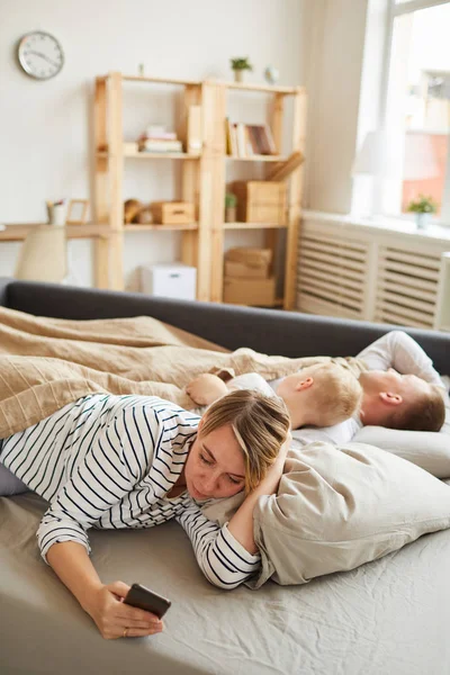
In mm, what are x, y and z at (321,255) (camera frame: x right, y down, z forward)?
(742, -629, 4984)

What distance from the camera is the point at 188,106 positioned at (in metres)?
4.57

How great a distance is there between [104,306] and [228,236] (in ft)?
9.29

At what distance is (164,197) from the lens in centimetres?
490

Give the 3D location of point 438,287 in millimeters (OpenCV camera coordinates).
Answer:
(1217, -286, 3691)

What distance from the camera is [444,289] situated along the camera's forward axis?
3451 millimetres

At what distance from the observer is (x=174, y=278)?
15.3ft

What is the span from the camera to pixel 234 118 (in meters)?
5.04

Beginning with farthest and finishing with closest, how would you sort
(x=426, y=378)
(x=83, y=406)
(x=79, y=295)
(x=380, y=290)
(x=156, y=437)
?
(x=380, y=290) → (x=79, y=295) → (x=426, y=378) → (x=83, y=406) → (x=156, y=437)

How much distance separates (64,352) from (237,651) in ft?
4.05

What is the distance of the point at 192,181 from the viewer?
4758mm

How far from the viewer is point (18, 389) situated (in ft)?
5.31

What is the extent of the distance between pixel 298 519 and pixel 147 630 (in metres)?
0.33

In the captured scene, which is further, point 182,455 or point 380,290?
point 380,290

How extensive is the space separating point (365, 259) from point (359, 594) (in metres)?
3.55

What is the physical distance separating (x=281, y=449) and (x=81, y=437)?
0.42 meters

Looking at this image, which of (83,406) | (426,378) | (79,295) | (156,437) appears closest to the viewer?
(156,437)

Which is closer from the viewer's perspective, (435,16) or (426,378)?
(426,378)

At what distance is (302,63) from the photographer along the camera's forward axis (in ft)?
17.1

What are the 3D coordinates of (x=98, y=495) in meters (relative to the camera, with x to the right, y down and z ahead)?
(-0.24, 0.30, 1.21)

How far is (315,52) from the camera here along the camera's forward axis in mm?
5145

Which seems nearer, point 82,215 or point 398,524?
point 398,524

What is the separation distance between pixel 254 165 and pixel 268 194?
15.6 inches
